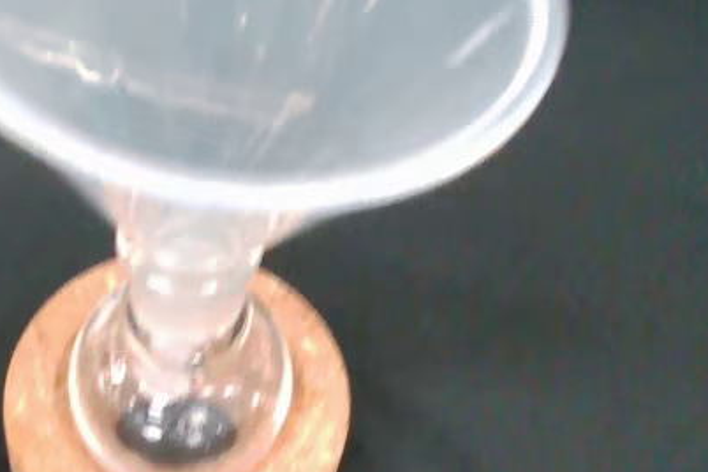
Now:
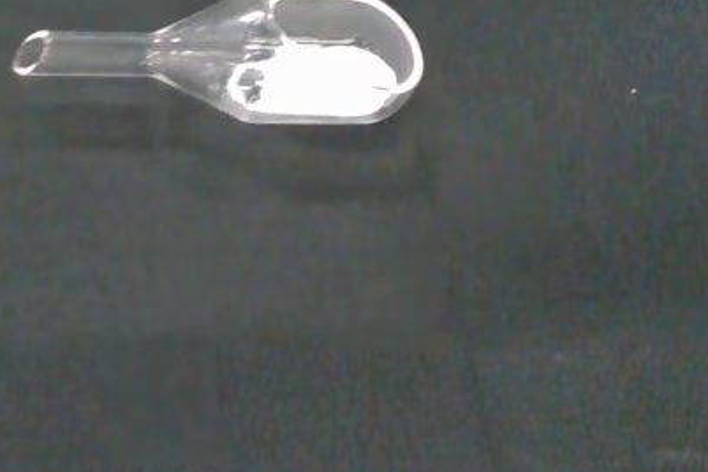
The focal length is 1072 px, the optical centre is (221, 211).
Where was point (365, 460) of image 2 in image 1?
out of view
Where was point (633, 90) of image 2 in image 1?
out of view
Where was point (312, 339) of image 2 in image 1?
out of view
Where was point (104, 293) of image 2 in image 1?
out of view
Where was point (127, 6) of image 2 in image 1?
out of view
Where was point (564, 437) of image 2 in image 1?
out of view
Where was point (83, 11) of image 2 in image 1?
out of view
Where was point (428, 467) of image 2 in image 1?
out of view
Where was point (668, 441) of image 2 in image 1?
out of view
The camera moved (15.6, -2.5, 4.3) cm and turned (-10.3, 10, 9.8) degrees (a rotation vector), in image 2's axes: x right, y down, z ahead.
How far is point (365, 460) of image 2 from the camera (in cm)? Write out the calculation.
Match in image 1: out of view, so can't triangulate
Estimated depth ≈ 24.6 cm
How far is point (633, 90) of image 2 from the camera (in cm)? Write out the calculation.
Match in image 1: out of view, so can't triangulate
Estimated depth ≈ 31.1 cm
